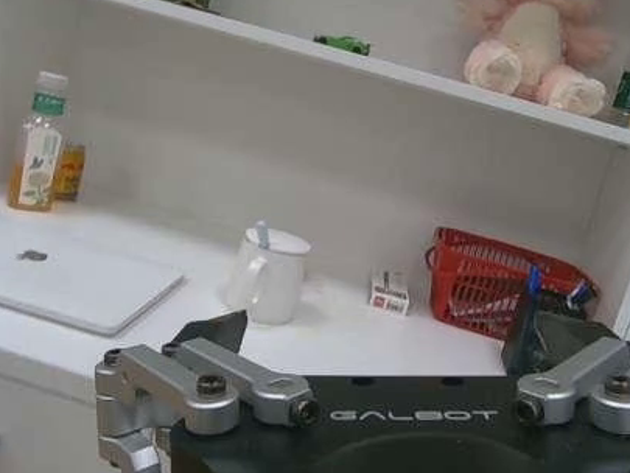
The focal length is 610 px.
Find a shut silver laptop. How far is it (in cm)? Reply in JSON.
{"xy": [22, 265], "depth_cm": 67.5}
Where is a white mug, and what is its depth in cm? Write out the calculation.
Location: (266, 273)
Endpoints: (234, 263), (302, 289)
Span in the image = √((302 - 234)² + (289 - 263)²) = 73 px
Actual span ≈ 8.9 cm
Depth = focal length · actual span / span in the image = 610 · 8.9 / 73 = 74.4 cm
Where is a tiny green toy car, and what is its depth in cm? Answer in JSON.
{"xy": [339, 42], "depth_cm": 85.8}
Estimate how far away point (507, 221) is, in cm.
105.0
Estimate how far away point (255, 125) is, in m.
1.068
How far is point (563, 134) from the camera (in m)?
1.021
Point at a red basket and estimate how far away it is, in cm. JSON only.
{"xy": [503, 280], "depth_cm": 87.8}
